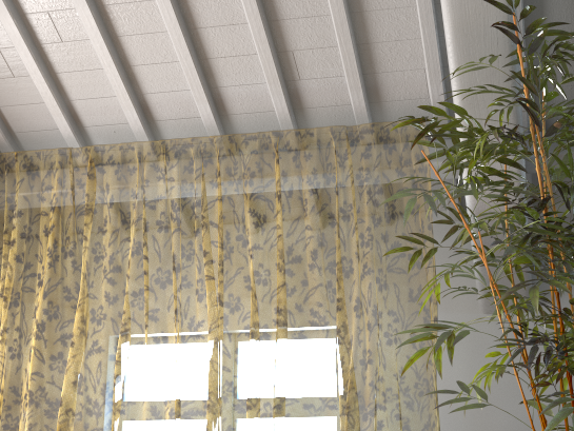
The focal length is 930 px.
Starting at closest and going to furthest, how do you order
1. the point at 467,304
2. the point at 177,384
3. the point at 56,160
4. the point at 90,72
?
the point at 90,72 → the point at 467,304 → the point at 56,160 → the point at 177,384

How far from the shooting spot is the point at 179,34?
15.7 feet

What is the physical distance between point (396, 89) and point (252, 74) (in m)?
0.78

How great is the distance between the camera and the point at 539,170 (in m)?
3.46

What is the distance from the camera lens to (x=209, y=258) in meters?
20.4

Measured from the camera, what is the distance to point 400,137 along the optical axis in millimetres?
11630

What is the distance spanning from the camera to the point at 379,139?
1245 cm

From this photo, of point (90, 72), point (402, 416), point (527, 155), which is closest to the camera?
point (527, 155)

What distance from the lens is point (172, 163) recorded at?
13.6 meters

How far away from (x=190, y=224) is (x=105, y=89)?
28.7ft

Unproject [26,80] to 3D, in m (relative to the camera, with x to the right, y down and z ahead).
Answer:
(-1.44, -0.75, 5.25)

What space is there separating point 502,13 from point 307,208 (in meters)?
8.16

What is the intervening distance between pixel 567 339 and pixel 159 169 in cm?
1060

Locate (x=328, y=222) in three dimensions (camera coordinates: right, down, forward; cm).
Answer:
(57, 10, 1289)

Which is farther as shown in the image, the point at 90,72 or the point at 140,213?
the point at 140,213

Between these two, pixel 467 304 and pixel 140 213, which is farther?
pixel 140 213

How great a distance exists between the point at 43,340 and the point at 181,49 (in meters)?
10.3

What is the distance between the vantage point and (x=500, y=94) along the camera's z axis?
4177 millimetres

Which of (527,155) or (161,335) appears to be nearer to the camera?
(527,155)

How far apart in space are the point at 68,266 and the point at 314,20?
413 inches

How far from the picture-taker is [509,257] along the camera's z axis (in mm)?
3502

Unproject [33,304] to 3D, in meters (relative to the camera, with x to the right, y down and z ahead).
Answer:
(-3.85, 1.34, 14.58)

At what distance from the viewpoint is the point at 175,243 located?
45.2ft
